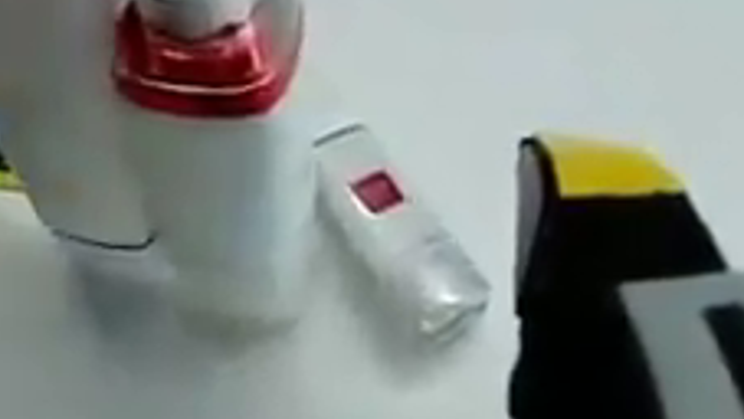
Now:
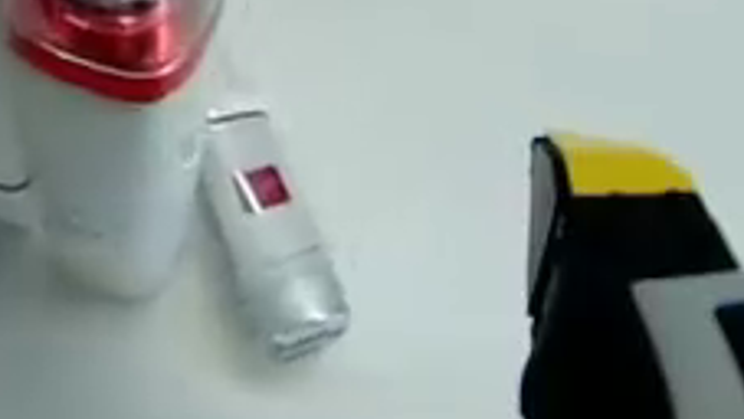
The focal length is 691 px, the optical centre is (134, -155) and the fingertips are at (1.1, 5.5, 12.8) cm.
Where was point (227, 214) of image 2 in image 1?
[348, 219]
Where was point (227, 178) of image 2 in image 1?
[340, 189]
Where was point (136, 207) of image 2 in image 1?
[260, 222]
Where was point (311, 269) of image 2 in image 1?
[437, 256]
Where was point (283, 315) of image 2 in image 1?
[422, 305]
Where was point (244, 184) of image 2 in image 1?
[354, 196]
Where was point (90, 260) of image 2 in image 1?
[223, 294]
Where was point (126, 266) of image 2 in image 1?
[261, 291]
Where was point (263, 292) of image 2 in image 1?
[399, 286]
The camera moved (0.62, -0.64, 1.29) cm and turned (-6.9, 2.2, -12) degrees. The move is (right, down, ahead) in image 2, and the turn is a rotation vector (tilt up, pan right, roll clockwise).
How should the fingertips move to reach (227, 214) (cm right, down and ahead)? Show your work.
In image 1: (348, 219)
Lens distortion: too large to triangulate
Depth by eye ≈ 18.8 cm
Right of the camera ≈ 2.9 cm
Down from the camera ≈ 11.3 cm
Offset = (right, down, depth) - fingertips = (2.9, 11.3, 18.8) - (1.1, 5.5, 12.8) = (1.8, 5.8, 6.0) cm
Would the fingertips close on that exact spot? no
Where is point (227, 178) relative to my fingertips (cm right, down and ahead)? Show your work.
In image 1: (340, 189)
Lens distortion: too large to triangulate
Depth by eye ≈ 19.5 cm
Right of the camera ≈ 2.9 cm
Down from the camera ≈ 10.4 cm
Offset = (right, down, depth) - fingertips = (2.9, 10.4, 19.5) - (1.1, 5.5, 12.8) = (1.8, 4.9, 6.7) cm
Would the fingertips close on that exact spot? no
